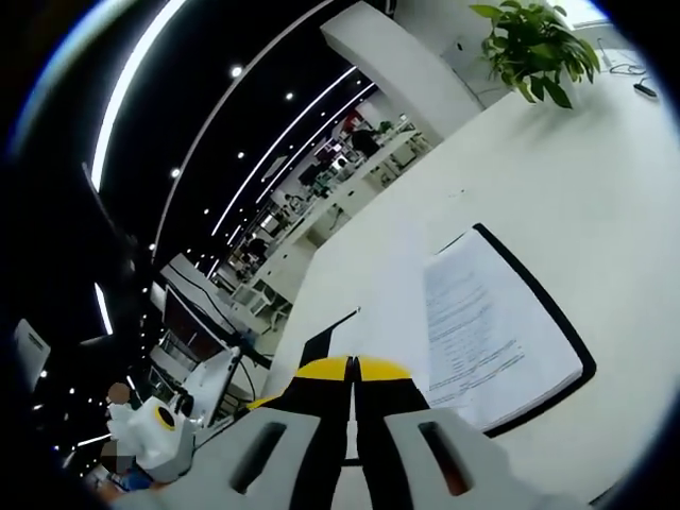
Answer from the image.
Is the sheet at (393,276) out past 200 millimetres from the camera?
yes
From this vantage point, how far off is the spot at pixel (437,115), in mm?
2078
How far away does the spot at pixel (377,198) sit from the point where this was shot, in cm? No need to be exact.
104
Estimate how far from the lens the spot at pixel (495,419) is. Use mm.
128
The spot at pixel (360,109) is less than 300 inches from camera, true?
yes
